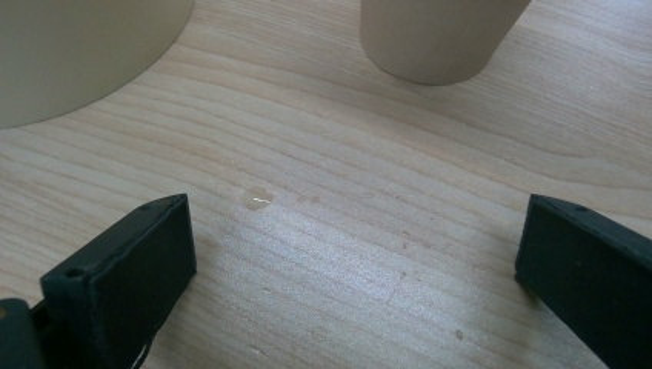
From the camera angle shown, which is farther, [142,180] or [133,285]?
[142,180]

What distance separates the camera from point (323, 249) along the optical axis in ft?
0.331

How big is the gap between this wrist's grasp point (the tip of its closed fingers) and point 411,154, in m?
0.028

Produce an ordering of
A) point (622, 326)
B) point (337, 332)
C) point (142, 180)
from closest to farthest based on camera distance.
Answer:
point (622, 326), point (337, 332), point (142, 180)

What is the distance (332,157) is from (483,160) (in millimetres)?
52

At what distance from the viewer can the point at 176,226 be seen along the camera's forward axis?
0.251 ft

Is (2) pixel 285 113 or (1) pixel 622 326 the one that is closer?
(1) pixel 622 326

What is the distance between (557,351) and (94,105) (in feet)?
0.560

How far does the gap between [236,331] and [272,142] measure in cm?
6.2

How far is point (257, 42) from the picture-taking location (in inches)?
5.48

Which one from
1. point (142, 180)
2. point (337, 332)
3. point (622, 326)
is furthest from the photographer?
point (142, 180)

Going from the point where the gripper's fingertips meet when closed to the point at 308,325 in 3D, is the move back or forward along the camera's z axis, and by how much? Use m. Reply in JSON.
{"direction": "back", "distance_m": 0.021}

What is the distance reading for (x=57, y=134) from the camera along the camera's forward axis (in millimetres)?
119

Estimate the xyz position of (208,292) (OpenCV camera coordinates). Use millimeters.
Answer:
(-33, 31, 96)

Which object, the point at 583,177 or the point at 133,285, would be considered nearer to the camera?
the point at 133,285

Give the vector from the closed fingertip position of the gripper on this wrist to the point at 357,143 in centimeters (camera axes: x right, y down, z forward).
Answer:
(0.3, -2.3, 0.5)

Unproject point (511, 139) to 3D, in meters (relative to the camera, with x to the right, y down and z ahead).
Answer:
(0.066, -0.016, 0.118)

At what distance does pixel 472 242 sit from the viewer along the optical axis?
0.102 meters

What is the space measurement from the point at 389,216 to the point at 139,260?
70 millimetres

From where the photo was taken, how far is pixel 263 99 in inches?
4.96

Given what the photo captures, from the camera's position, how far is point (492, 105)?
0.124 m

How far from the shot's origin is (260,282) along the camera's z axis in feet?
0.318

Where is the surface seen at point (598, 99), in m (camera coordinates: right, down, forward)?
(0.104, -0.033, 0.126)

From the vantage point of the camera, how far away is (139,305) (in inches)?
2.49

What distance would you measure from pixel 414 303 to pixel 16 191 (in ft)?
0.433

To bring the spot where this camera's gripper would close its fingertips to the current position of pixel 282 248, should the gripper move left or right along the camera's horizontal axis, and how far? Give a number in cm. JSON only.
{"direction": "left", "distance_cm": 2.2}
